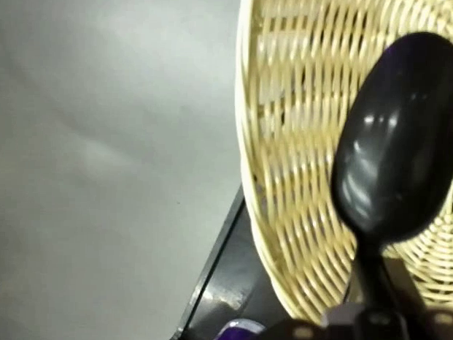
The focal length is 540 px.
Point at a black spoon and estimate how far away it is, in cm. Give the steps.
Location: (397, 156)
Edge pixels: (358, 279), (436, 34)
Size in the image = sqrt((436 - 358)**2 + (279 - 34)**2) = 257 px
Real size ~ 7.2 cm
Depth = focal length * real size / size in the image = 540 * 7.2 / 257 = 15.1 cm
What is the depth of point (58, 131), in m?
1.554
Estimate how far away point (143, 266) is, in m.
1.707
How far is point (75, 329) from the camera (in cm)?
208.0
